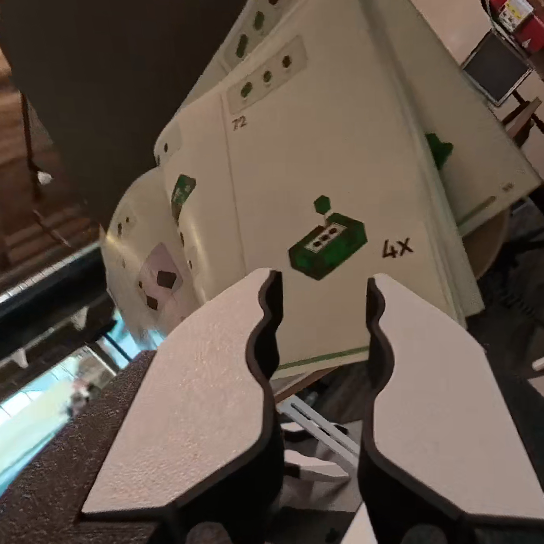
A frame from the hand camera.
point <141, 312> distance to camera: 378 mm
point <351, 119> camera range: 206 mm
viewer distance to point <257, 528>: 501 mm
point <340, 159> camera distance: 208 mm
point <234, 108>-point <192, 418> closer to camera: point <192, 418>
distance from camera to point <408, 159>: 189 mm
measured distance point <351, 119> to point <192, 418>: 172 mm
